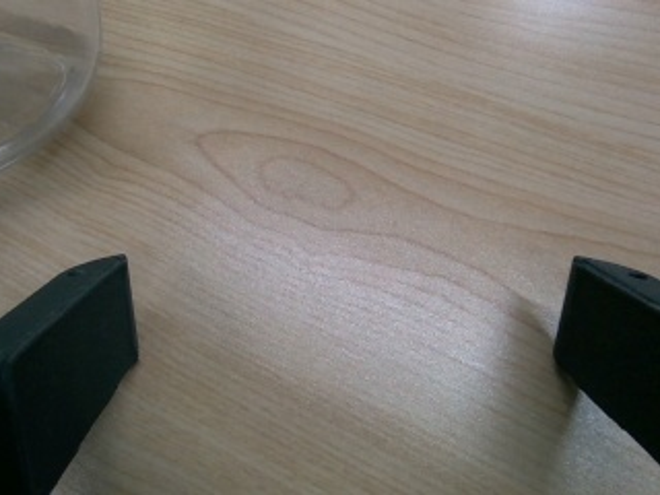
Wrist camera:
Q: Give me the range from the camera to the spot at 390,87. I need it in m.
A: 0.129
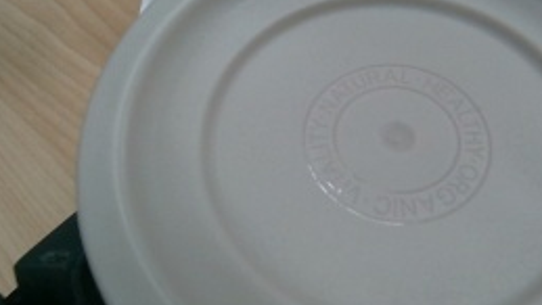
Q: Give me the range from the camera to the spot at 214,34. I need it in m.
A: 0.084
